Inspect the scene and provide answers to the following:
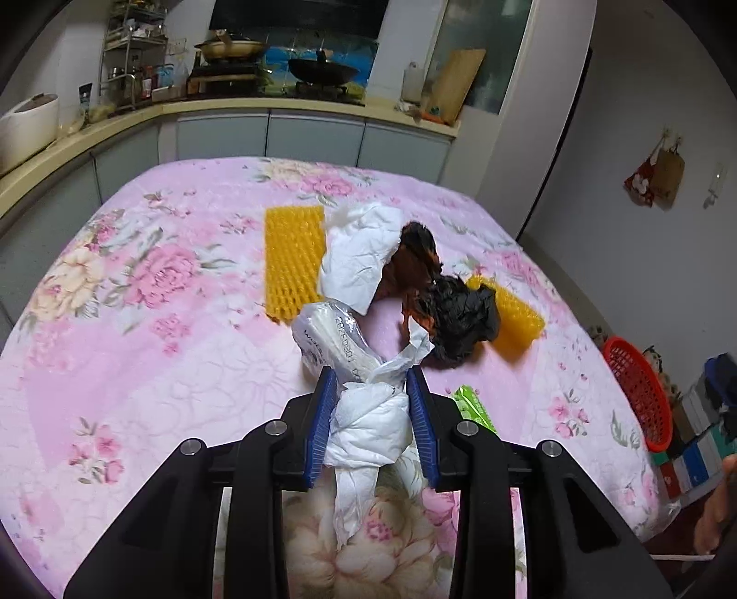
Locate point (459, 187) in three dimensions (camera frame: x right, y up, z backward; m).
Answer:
(0.367, 0.472, -1.026)

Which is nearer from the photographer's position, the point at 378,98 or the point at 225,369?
the point at 225,369

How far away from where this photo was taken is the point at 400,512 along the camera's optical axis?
0.12 meters

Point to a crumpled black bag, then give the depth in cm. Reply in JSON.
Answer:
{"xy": [465, 318], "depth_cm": 18.0}

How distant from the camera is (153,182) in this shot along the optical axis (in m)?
0.30

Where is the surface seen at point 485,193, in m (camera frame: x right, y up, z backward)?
(0.435, 0.418, -0.934)

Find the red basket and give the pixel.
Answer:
(638, 396)

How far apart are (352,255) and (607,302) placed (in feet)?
7.24

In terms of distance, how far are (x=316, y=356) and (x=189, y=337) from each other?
107 millimetres

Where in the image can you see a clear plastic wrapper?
(332, 337)

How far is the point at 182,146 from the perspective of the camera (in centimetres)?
77.2

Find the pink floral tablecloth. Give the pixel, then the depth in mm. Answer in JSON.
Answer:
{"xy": [138, 323], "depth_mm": 164}

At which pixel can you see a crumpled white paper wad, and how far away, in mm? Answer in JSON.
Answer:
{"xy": [369, 426], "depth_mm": 101}

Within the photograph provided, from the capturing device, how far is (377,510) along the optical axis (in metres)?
0.12

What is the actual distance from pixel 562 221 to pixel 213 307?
2.48 metres

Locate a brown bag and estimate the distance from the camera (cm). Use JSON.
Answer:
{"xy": [410, 263], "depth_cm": 20.7}

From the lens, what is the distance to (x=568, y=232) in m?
1.81

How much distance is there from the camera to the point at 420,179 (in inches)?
44.48

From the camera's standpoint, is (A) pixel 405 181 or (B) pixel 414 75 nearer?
(A) pixel 405 181

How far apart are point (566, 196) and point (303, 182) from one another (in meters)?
2.30

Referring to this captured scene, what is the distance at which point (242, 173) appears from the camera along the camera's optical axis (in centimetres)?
36.8

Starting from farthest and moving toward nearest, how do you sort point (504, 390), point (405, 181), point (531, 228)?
point (531, 228), point (405, 181), point (504, 390)

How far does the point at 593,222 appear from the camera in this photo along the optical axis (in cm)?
156.1
